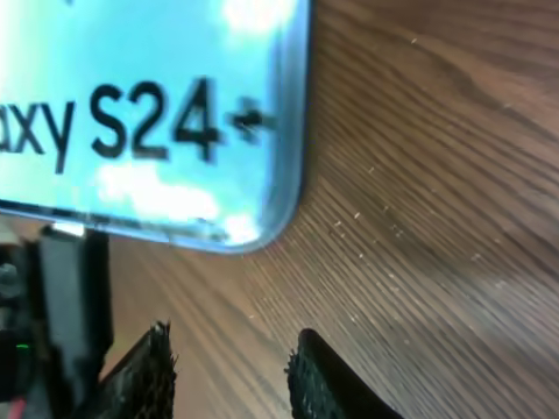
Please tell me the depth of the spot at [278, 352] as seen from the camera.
~20.2 centimetres

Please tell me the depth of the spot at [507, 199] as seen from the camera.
~15.3 centimetres

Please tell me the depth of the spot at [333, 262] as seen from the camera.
~19.2 centimetres

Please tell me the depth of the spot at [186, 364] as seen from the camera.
~24.2 centimetres

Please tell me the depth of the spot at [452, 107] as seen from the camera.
~17.1 centimetres

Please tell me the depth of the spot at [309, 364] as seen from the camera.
~7.9 centimetres

